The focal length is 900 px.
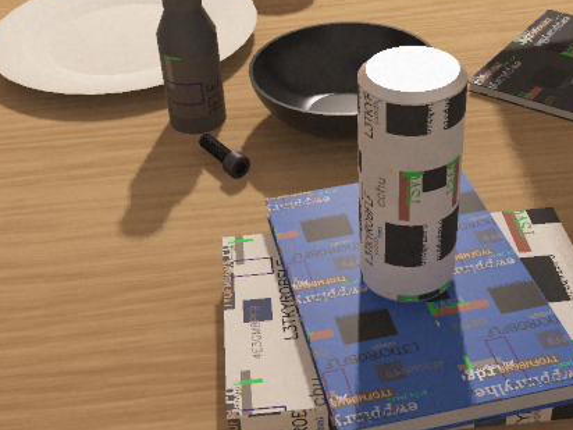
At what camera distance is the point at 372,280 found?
0.498 m

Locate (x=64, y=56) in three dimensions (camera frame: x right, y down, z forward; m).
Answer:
(-0.207, -0.148, 0.838)

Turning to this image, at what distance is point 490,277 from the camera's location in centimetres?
51.2

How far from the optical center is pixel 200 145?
70.0cm

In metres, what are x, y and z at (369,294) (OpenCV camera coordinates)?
(0.046, 0.044, 0.507)

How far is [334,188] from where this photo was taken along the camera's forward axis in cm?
58.7

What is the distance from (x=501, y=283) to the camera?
508mm

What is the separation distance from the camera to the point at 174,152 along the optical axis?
2.320 ft

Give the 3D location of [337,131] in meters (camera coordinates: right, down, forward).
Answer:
(0.037, -0.061, 0.664)

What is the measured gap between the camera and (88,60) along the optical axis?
0.829 meters

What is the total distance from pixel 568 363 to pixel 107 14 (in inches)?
24.25

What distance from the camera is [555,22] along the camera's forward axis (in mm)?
820

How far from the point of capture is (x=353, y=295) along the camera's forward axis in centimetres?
50.7
